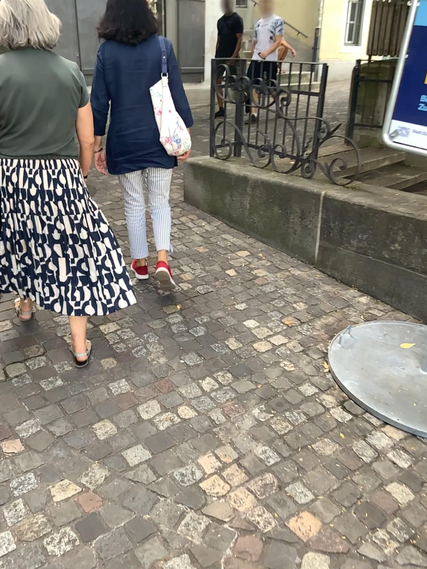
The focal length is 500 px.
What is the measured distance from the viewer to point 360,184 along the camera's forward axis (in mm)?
3264

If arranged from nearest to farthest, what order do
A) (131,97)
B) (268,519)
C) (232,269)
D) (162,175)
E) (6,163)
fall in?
(268,519), (6,163), (131,97), (162,175), (232,269)

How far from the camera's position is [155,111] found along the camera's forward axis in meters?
2.74

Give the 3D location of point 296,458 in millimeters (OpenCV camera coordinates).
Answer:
(327, 684, 1985)

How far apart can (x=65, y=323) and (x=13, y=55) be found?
4.10 ft

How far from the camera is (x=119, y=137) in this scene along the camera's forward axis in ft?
9.29

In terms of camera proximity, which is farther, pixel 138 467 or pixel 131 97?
pixel 131 97

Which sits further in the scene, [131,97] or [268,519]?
[131,97]

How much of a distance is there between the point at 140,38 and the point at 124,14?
0.45 ft

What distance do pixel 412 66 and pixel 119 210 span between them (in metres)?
2.91

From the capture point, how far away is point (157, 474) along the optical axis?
6.14ft

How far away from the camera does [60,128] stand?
7.14ft

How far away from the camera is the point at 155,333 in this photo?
275cm

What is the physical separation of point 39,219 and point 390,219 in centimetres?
201

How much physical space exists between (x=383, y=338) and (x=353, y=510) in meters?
1.20

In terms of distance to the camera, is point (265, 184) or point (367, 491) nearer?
point (367, 491)

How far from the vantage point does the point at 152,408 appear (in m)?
2.20

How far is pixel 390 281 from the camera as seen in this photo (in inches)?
124

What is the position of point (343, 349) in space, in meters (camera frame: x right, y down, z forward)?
(0.68, 0.34, 2.63)

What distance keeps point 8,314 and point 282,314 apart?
1.57 m

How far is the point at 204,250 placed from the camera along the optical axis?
3736mm

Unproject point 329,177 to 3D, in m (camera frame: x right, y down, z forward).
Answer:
(0.81, -0.75, 3.53)

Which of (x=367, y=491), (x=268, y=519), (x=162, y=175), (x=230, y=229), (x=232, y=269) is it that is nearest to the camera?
(x=268, y=519)
